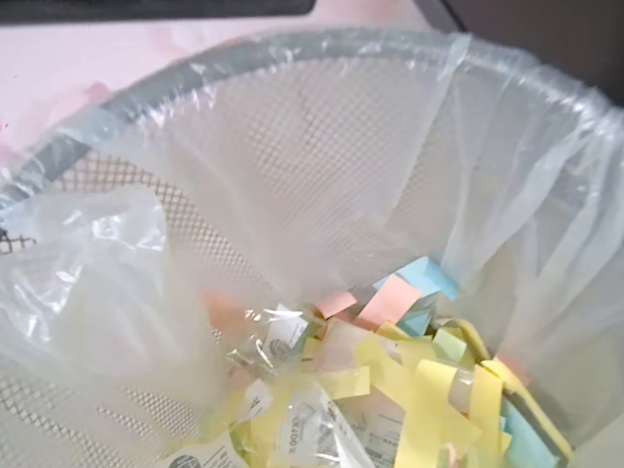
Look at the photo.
1. depth from camera for the spot at pixel (76, 145)
Tell me briefly.
Around 17.8 centimeters.
2. Which is closer to the camera if you compare the spot at pixel (554, 117) and the spot at pixel (408, 178)? Answer in a sentence.
The spot at pixel (554, 117) is closest.
3. depth from camera for the spot at pixel (431, 188)
Answer in a sentence.
It's roughly 22.7 centimeters from the lens.
4. Tell me: the spot at pixel (359, 197) or the spot at pixel (466, 369), which is nearer the camera? Answer in a sentence.
The spot at pixel (359, 197) sits closer.
5. Could you estimate how far the spot at pixel (281, 250) is from the camera? Tell me briefly.
25.8 centimeters.
6. How far apart, point to point, are the spot at pixel (281, 250) and the spot at pixel (76, 145)? Tell me briefly.
Estimated: 10.0 centimeters.
